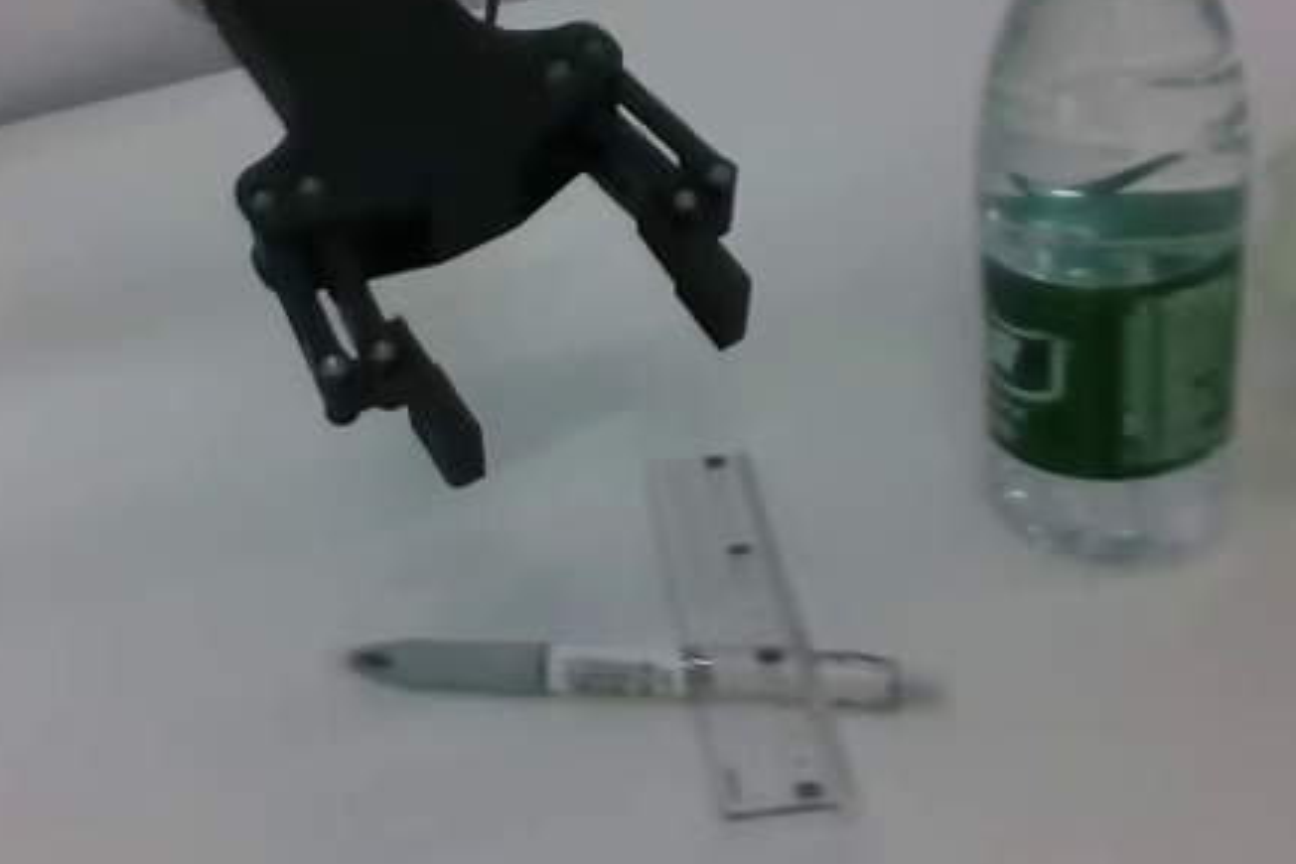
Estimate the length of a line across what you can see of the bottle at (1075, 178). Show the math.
True span ≈ 5.7 cm
Opposite edges: (978, 178), (1246, 178)
Span in the image = 1246 − 978 = 268 px
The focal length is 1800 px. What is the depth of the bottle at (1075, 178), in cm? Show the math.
Depth = focal length × true span / span in the image = 1800 × 5.7 / 268 = 38.3 cm
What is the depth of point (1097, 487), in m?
0.430
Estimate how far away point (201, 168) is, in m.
0.752
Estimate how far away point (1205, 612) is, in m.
0.427
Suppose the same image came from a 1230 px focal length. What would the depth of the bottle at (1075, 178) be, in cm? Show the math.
Depth = focal length × true span / span in the image = 1230 × 5.7 / 268 = 26.2 cm
